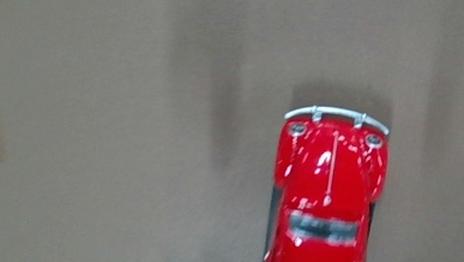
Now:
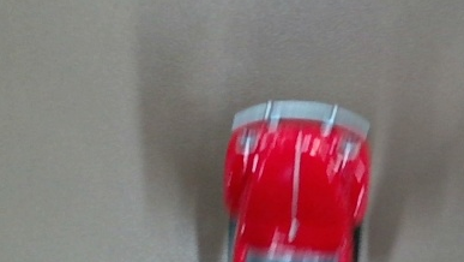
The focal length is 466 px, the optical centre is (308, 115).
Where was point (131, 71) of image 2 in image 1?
out of view
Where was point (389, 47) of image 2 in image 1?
out of view
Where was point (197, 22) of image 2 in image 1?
out of view
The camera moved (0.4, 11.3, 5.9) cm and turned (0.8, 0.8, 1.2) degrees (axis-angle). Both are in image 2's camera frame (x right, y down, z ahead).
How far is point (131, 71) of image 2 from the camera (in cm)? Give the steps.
In image 1: out of view, so can't triangulate
Estimated depth ≈ 14.9 cm
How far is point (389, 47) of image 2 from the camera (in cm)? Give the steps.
In image 1: out of view, so can't triangulate
Estimated depth ≈ 15.0 cm
